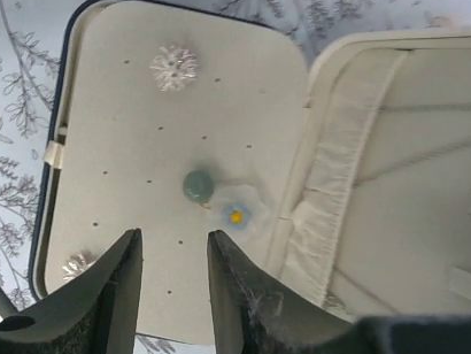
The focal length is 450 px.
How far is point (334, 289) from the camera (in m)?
0.191
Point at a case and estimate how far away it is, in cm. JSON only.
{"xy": [388, 160], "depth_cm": 17.5}
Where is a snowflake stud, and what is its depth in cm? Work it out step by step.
Position in the image: (175, 68)
Endpoints: (153, 70), (197, 66)
Size in pixels = sqrt((197 - 153)**2 + (70 - 66)**2) = 44 px
True size ~ 1.9 cm
Distance from the camera = focal length * true size / size in pixels = 450 * 1.9 / 44 = 19.4 cm
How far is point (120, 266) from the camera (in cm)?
10.9
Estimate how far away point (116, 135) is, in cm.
20.6
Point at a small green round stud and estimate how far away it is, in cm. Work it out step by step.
Position in the image: (198, 183)
Endpoints: (198, 170), (198, 204)
Size in pixels = 204 - 170 = 34 px
True size ~ 1.5 cm
Distance from the camera = focal length * true size / size in pixels = 450 * 1.5 / 34 = 19.9 cm
